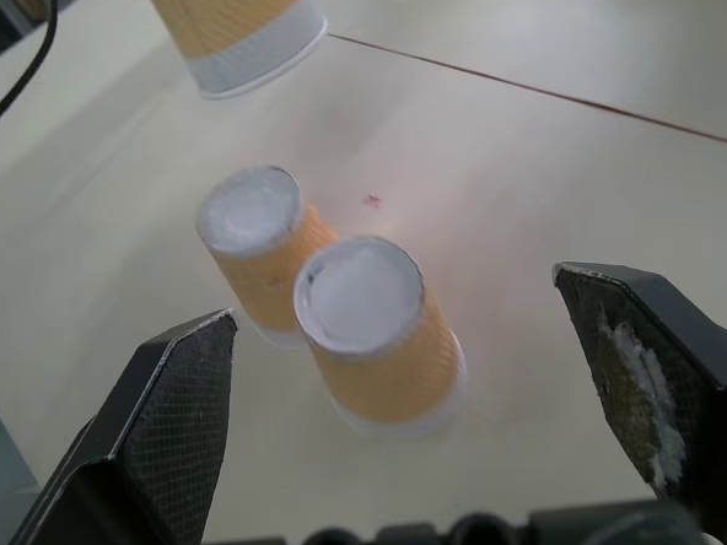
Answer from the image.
* **depth at the point at (247, 260):** 21.8 cm
* **measured distance the point at (133, 156) to the point at (176, 357):** 36.8 cm
* **camera-to-point at (159, 453) distance:** 6.5 cm
* **the point at (591, 281) camera depth:** 8.5 cm
* **depth at the point at (548, 108):** 33.2 cm
* **the point at (159, 453) distance from the point at (502, 58):** 38.3 cm
* **the point at (502, 58) distance from viewpoint:** 37.1 cm
* **distance the point at (591, 281) to the point at (247, 260):** 16.2 cm
